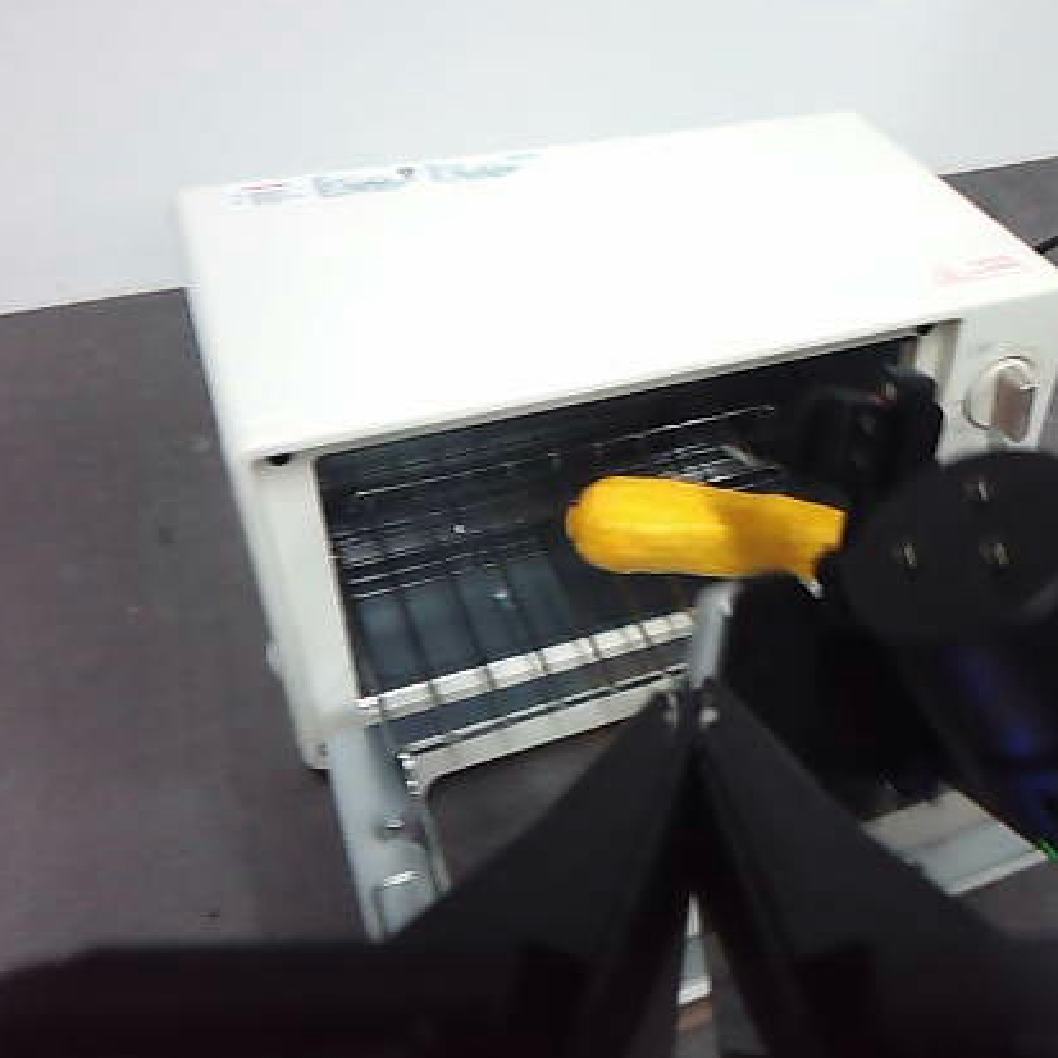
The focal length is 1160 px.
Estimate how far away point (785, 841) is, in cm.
9.1
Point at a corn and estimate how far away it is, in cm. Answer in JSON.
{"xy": [698, 529], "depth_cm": 47.5}
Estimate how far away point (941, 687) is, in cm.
27.0
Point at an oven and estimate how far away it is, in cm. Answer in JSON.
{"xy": [546, 252], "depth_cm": 49.9}
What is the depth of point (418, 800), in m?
0.500
